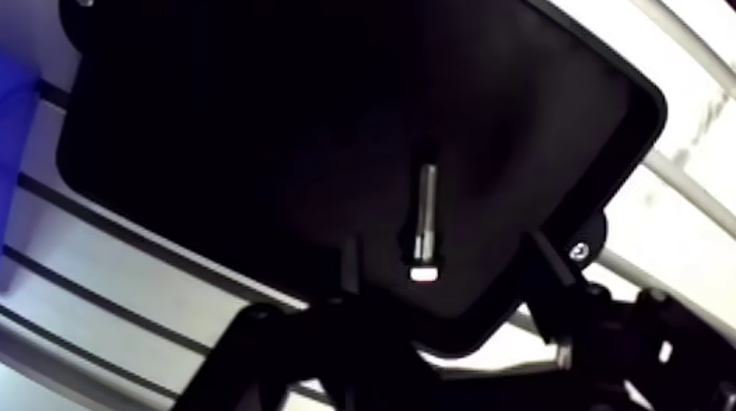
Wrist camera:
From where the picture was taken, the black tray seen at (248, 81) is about 0.184m away.
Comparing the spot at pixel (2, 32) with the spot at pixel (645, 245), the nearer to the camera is the spot at pixel (2, 32).
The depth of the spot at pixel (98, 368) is 0.278m.
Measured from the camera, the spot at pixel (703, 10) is 0.174m away.
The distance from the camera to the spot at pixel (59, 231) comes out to 0.228m.
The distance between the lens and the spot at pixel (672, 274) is 0.238m.
